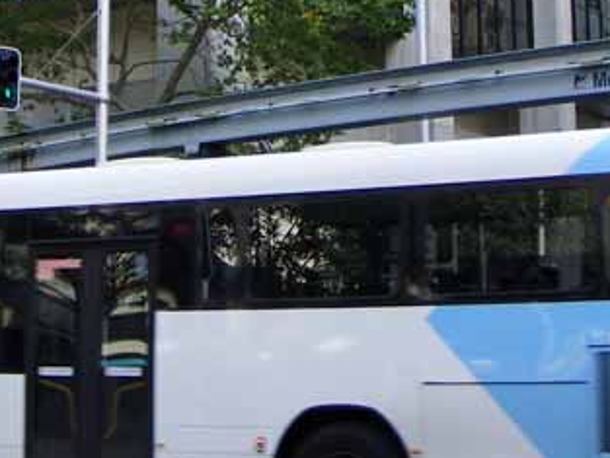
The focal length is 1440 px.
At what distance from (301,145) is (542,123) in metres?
15.8

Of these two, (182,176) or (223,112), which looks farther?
(223,112)

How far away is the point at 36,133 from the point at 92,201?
17.2 metres

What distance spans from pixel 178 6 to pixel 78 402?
59.9ft

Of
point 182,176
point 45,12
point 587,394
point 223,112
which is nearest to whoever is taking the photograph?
point 587,394

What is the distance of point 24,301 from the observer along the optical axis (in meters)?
12.8

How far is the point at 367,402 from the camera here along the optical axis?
36.7 ft

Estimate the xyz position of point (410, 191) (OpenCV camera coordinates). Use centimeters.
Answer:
(82, -29, 1119)

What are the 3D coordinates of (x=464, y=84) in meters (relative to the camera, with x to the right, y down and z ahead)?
(2.66, -2.40, 23.91)

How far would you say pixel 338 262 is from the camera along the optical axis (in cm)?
1142

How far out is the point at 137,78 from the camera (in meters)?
36.5

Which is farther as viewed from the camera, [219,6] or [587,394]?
[219,6]

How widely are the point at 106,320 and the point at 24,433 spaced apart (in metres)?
1.28

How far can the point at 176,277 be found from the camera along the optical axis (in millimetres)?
12094

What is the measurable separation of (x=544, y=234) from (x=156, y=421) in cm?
364

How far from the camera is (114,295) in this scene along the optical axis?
1237cm

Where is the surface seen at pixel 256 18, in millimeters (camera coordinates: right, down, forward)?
(-993, -4296, 29162)

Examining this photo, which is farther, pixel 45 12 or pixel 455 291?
pixel 45 12

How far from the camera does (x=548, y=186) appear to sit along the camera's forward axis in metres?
10.7

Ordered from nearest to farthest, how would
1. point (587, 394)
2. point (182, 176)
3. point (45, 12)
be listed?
point (587, 394), point (182, 176), point (45, 12)

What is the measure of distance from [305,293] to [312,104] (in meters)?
14.0

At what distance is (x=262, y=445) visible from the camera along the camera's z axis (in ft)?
38.0

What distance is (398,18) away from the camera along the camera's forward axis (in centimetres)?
3056
